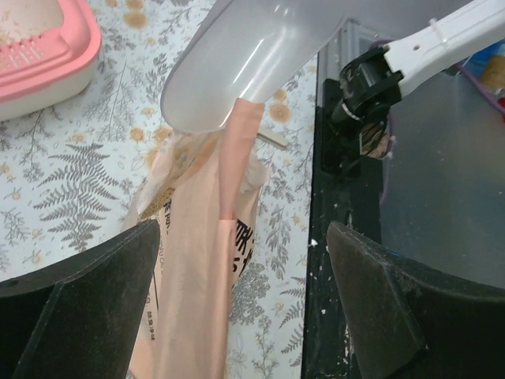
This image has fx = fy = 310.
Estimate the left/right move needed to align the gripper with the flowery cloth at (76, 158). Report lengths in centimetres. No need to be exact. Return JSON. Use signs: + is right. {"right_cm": -24}
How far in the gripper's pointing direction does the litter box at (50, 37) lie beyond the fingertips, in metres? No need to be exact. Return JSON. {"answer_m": 0.31}
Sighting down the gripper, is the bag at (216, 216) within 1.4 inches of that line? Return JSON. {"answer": true}
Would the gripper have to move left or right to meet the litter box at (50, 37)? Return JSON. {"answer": "left"}
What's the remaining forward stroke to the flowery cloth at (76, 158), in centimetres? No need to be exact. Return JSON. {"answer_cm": 23}
